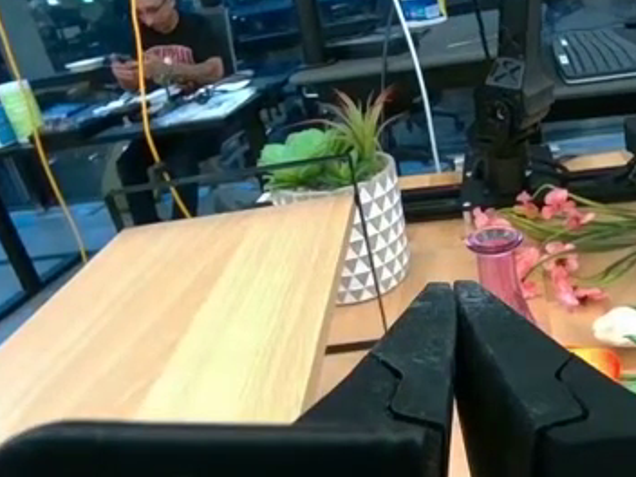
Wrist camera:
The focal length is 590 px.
Is the point at column 47, row 255 nearer than 95 inches to the camera or not?
Answer:
no
Can you tell how far the point at column 631, row 378 is from the camera?
Answer:
15.8 inches
So which is further, the point at column 149, row 85 or the point at column 470, row 67?
Answer:
the point at column 149, row 85
